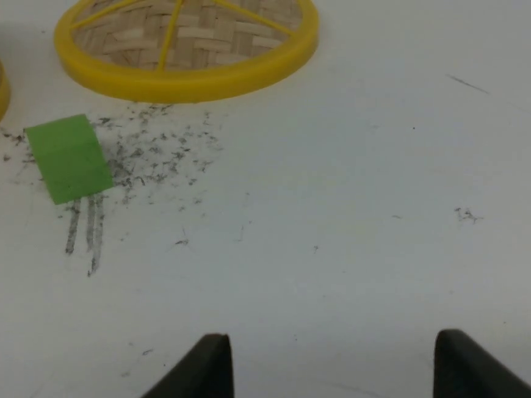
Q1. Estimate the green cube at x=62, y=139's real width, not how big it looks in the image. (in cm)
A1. 3.5 centimetres.

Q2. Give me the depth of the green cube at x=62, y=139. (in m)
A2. 0.316 metres.

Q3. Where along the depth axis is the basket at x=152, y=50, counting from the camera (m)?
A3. 0.418 metres.

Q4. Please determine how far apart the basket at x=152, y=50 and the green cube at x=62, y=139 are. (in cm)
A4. 13.3 centimetres.

